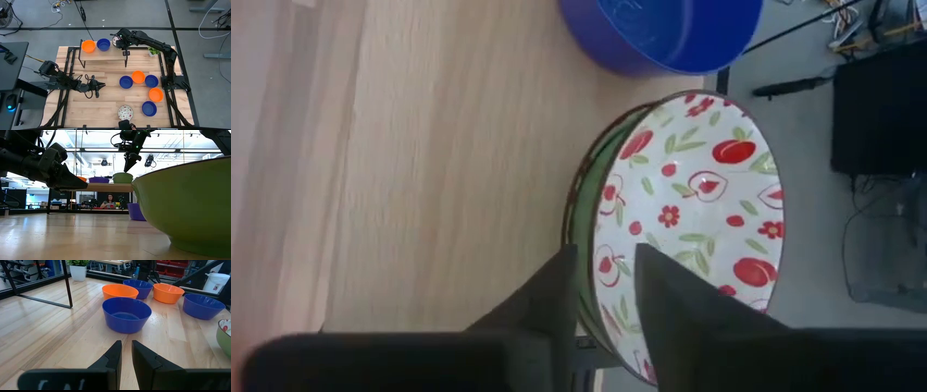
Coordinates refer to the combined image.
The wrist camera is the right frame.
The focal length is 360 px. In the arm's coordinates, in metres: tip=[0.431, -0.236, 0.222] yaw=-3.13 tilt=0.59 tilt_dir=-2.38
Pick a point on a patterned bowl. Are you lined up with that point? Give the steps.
Patterned bowl: at (688, 218)
Going straight down, the gripper lands at: (533, 240)
Offset right in the image ≈ 0.074 m
Offset up in the image ≈ 0.010 m
Image right, in the arm's axes = (cos(yaw), sin(yaw)) = (cos(-3.13), sin(-3.13)) = (-1.000, -0.012)
Image up, in the arm's axes = (-sin(yaw), cos(yaw)) = (0.012, -1.000)
Move = offset right × image right + offset up × image up = 0.074 × (-1.000, -0.012) + 0.010 × (0.012, -1.000) = (-0.074, -0.011) m
Goal = tip + move = (0.431, -0.236) + (-0.074, -0.011) = (0.357, -0.247) m
Distance to move = √((-0.074)² + (-0.011)²) = 0.075 m
Lined up (within 0.02 m)? 0.075 ≥ 0.02, so no
